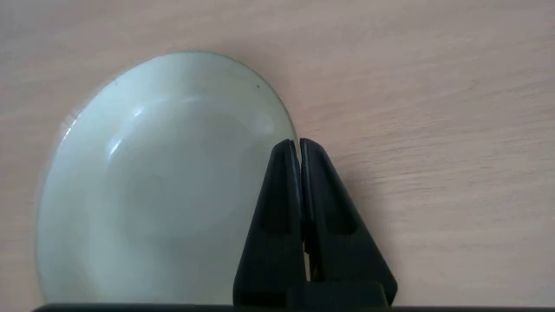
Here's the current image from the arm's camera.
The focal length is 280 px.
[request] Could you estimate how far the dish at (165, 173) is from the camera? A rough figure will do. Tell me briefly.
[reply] Approximately 180 mm.
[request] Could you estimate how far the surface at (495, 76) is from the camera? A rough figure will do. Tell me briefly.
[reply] Approximately 174 mm.
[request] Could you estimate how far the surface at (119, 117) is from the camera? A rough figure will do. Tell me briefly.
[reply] Approximately 187 mm.
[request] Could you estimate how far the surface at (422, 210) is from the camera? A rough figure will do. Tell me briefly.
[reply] Approximately 151 mm.
